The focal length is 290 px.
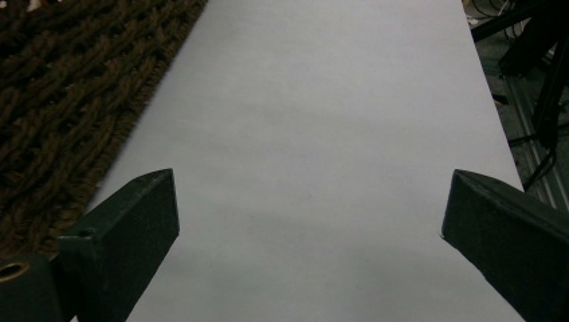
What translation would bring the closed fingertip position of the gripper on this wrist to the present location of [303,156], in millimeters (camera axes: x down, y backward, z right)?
(-9, -35, 1)

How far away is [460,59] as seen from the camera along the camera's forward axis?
0.195 m

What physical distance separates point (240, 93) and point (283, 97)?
2.5 cm

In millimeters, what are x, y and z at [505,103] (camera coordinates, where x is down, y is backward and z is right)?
(-203, -1037, 793)

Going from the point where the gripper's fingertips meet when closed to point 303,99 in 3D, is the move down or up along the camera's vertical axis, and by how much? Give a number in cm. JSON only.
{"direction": "up", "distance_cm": 4.2}

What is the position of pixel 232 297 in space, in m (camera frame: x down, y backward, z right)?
(0.052, -0.110, -0.019)

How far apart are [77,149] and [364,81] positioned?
6.07 inches

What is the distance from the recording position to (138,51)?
14.9cm

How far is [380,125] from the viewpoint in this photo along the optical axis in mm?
160

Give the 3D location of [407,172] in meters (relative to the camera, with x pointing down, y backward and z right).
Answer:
(0.006, -0.143, 0.061)

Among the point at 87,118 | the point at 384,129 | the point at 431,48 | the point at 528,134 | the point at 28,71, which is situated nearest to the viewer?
the point at 28,71

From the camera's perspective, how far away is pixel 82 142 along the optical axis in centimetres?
12.0

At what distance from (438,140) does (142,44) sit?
6.44 inches

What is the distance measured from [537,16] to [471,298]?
1260 millimetres

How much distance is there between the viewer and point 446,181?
0.464ft

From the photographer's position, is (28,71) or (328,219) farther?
(328,219)

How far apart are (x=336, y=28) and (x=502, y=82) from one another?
120.5 centimetres

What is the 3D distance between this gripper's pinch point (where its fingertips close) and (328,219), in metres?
0.027

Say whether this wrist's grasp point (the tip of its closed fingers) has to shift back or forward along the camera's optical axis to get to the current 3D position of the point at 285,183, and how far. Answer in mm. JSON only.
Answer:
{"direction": "forward", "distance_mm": 26}

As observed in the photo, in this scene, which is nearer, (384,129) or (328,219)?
(328,219)

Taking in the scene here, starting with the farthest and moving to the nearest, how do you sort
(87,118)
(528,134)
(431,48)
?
(528,134) > (431,48) > (87,118)

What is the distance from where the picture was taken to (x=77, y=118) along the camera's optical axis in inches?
4.52

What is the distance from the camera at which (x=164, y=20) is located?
0.557 ft

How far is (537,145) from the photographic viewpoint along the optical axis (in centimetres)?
95.1

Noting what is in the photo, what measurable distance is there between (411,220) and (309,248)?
0.048m

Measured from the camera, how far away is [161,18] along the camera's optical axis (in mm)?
166

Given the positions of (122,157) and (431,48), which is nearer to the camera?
(122,157)
